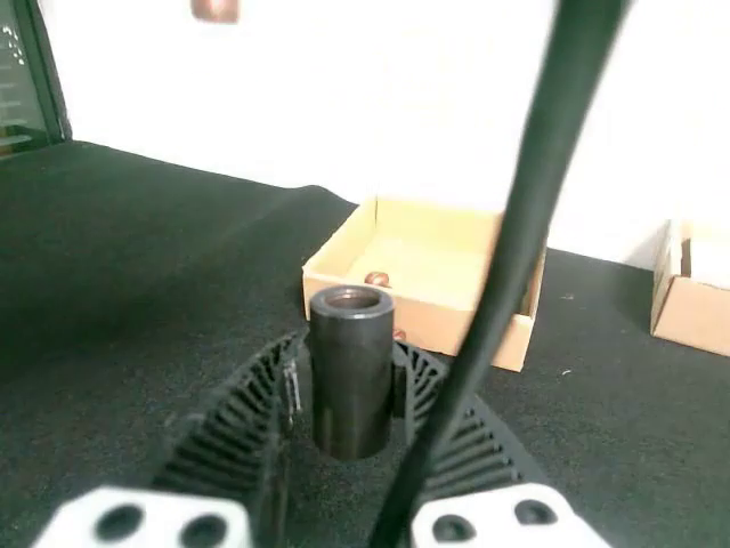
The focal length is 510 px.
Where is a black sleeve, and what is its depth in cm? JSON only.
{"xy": [350, 365], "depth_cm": 11.0}
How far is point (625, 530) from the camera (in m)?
0.232
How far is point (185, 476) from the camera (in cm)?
8.3
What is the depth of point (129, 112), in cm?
58.6
